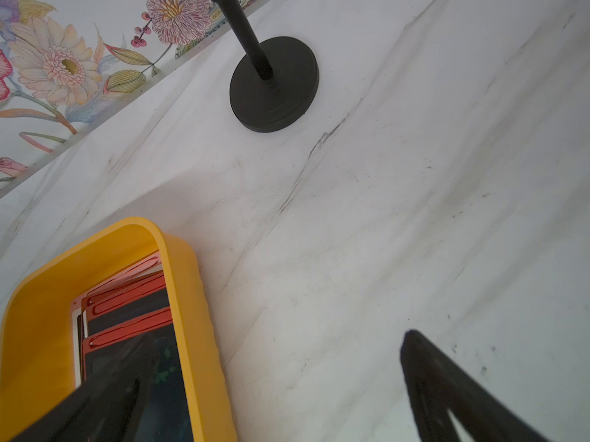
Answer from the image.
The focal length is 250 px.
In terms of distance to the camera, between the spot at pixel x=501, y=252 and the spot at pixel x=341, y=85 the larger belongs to the spot at pixel x=341, y=85.
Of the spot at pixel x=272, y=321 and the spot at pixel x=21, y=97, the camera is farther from the spot at pixel x=21, y=97.
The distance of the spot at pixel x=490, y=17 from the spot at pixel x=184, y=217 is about 37.5 cm.
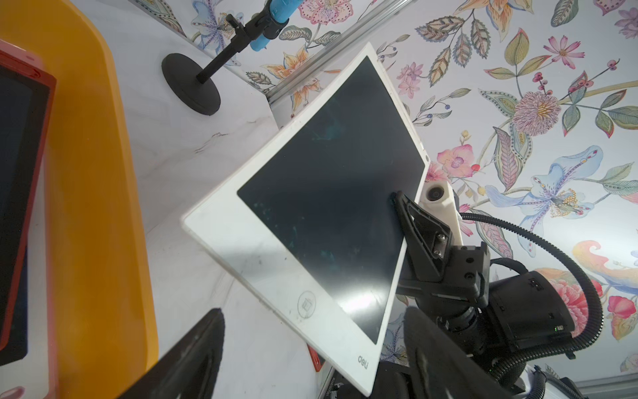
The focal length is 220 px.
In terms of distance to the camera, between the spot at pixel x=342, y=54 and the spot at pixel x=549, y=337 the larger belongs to the spot at pixel x=342, y=54.
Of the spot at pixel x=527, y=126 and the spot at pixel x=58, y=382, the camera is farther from the spot at pixel x=527, y=126.
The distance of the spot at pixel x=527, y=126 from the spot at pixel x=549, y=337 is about 55.0 cm.
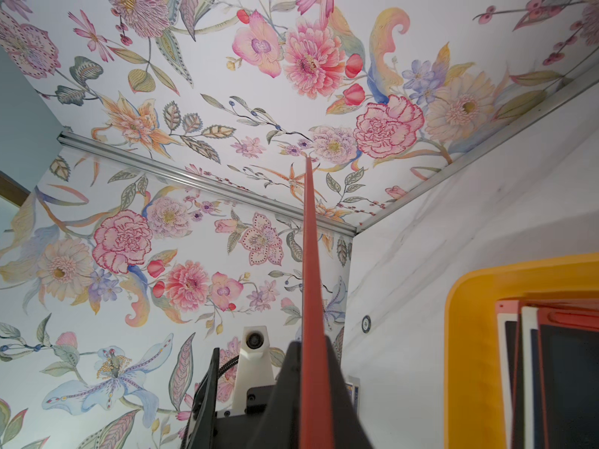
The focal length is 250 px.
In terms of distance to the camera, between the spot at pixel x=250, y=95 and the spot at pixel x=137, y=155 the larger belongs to the spot at pixel x=137, y=155.
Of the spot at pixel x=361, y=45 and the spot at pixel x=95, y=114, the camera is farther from the spot at pixel x=95, y=114.
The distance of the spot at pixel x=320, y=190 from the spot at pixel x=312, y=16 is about 43.7 cm.
